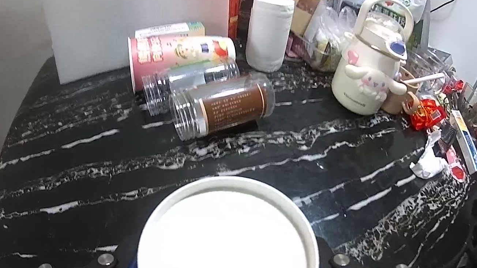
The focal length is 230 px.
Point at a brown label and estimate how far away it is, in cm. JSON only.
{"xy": [245, 106], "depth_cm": 25.5}
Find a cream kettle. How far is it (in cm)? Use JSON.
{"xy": [369, 64], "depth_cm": 25.2}
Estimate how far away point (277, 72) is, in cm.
39.4
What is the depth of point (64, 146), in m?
0.261
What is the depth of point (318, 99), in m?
0.348
